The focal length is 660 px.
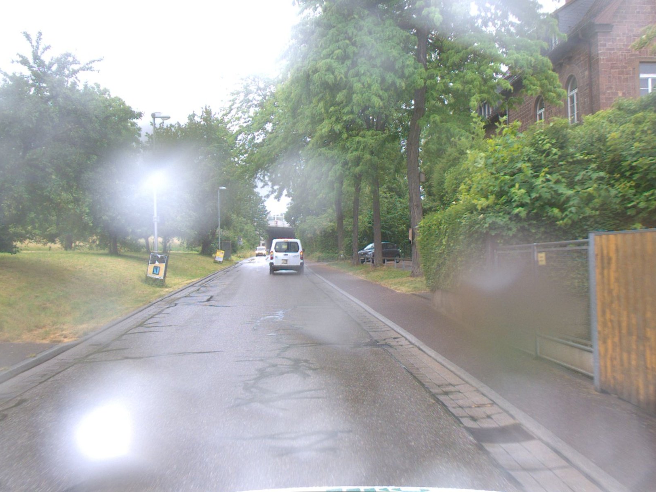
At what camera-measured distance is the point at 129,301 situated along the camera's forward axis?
735 inches

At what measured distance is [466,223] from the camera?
10739 mm

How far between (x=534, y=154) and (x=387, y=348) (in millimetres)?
3992

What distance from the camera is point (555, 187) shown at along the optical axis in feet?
33.6

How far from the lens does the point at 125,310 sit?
16406 millimetres

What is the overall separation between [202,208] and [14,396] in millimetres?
53873

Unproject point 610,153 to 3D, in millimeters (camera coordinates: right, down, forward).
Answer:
(4468, -1396, 10357)

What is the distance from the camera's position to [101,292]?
1915cm

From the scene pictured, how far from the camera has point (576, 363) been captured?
24.4ft

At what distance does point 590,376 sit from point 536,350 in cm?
128

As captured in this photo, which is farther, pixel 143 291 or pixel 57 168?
pixel 143 291

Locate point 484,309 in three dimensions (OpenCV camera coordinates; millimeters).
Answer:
(2550, 981, 10711)

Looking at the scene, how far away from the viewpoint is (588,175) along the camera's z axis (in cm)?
1033

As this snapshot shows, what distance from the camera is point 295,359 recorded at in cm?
900

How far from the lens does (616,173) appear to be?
10.7m

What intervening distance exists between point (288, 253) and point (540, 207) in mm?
24236

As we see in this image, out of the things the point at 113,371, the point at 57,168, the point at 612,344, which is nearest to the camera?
the point at 612,344

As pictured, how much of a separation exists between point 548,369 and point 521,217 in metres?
2.99

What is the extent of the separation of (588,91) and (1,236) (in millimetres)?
23706

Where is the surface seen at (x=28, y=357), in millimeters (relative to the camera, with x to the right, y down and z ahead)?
(-4292, 1519, 9592)

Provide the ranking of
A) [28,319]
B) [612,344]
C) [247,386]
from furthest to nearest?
[28,319]
[247,386]
[612,344]

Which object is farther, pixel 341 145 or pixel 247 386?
pixel 341 145

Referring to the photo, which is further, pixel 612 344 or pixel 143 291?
pixel 143 291
